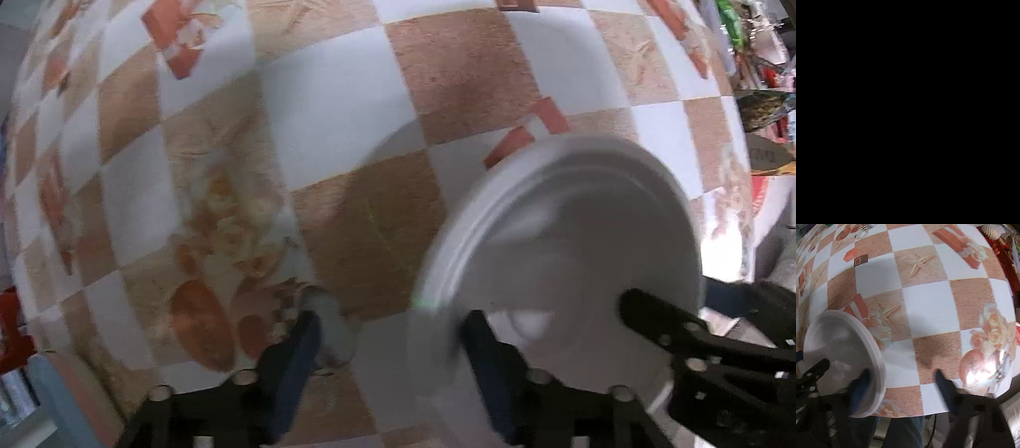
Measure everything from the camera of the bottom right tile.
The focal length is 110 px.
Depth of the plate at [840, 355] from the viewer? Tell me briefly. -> 128 millimeters or so.
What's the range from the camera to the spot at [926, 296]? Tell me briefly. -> Somewhere near 122 millimeters.
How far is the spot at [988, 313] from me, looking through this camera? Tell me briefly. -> Around 112 millimeters.
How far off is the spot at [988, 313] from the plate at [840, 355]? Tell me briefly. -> 215 millimeters or so.
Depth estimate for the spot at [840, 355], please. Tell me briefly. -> About 128 millimeters from the camera.
